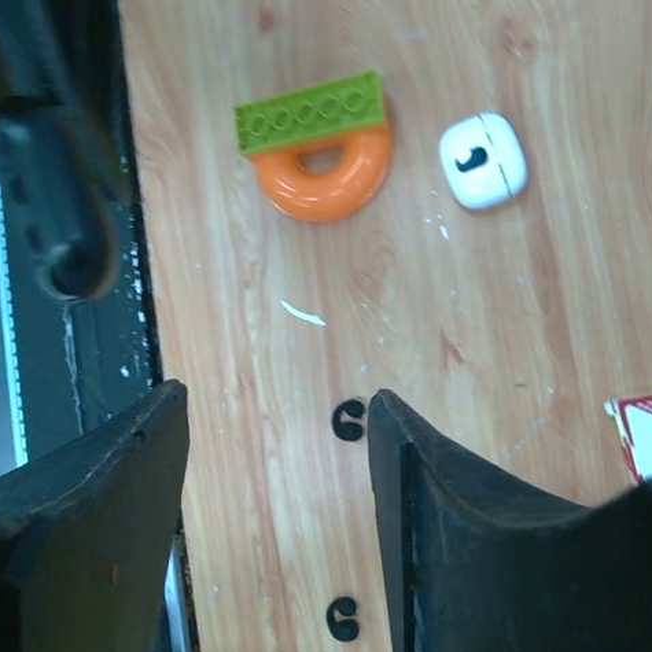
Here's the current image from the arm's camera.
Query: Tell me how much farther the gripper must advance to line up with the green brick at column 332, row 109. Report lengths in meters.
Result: 0.261
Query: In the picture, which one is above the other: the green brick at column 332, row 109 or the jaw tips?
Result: the green brick at column 332, row 109
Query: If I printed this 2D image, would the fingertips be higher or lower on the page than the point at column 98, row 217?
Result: lower
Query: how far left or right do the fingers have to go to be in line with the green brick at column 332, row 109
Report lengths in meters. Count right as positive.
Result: +0.026
